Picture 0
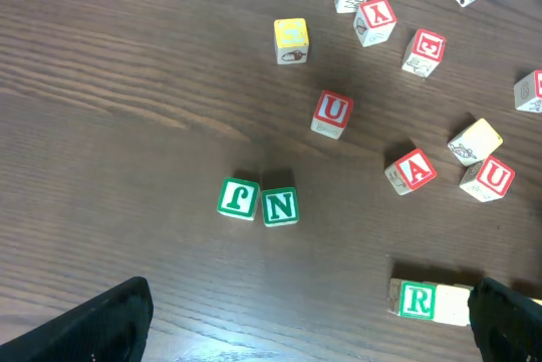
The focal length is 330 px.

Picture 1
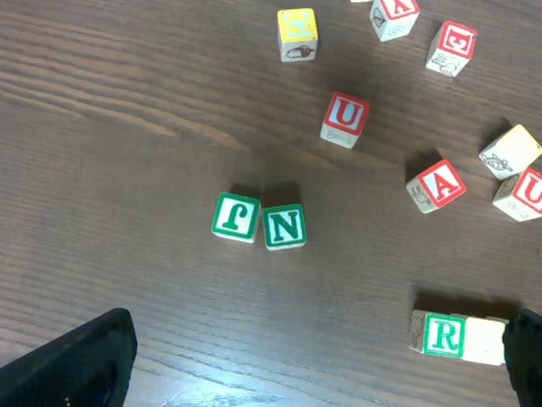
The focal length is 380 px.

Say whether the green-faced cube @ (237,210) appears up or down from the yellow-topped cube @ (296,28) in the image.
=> down
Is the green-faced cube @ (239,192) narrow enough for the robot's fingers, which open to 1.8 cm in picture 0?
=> nope
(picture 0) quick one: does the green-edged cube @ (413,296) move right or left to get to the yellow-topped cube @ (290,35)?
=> left
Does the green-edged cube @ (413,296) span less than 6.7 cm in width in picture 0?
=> yep
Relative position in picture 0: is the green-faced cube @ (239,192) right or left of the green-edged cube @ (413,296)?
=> left
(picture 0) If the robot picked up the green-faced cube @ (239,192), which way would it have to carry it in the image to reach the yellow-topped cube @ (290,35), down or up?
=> up
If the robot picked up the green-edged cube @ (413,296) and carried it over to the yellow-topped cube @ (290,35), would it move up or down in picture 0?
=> up
